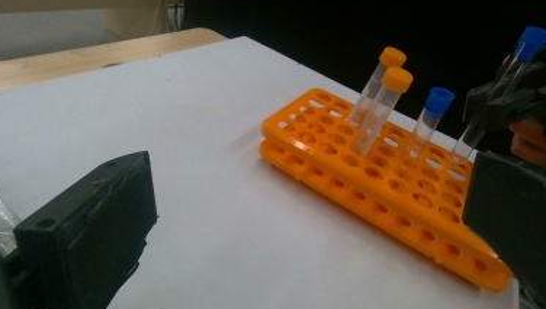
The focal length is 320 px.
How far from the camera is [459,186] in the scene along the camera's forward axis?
28.6 cm

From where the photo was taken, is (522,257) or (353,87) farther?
(353,87)

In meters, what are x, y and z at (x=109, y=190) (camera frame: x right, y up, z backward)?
(-0.036, -0.008, -0.069)

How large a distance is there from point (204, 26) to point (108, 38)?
0.915m

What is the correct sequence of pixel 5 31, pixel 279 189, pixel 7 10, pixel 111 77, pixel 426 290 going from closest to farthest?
1. pixel 426 290
2. pixel 279 189
3. pixel 111 77
4. pixel 7 10
5. pixel 5 31

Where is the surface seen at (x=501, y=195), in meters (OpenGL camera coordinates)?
(0.056, -0.010, -0.076)

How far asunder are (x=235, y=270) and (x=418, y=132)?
0.177 metres

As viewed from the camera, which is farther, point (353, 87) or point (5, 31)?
point (5, 31)

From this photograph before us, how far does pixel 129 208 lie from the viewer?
7.5cm

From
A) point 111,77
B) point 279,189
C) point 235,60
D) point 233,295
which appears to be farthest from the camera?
point 235,60

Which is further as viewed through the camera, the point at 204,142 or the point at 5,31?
the point at 5,31

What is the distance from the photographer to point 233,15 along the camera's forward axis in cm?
142.1

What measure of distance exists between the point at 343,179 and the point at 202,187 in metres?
0.124

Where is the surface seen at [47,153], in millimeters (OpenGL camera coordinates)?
(-193, 1, -269)

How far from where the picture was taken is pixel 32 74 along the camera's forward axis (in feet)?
1.272

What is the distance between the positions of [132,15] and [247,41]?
1.589 m

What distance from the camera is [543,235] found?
6.6 cm

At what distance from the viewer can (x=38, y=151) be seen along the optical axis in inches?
10.54

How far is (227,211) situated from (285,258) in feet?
0.206

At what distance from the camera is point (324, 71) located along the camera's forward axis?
1.213 metres

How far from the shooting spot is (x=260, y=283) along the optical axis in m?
0.223

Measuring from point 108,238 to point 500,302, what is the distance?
1.016 feet

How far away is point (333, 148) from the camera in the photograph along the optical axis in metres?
0.291
